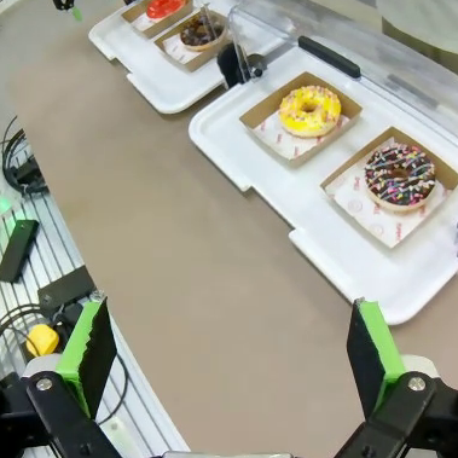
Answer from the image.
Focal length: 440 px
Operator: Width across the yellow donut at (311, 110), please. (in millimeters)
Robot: Best guess: 91 millimetres.
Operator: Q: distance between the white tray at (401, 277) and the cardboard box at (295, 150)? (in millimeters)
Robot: About 240 millimetres.
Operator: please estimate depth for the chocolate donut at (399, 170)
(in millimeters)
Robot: The chocolate donut at (399, 170) sits about 523 millimetres away.
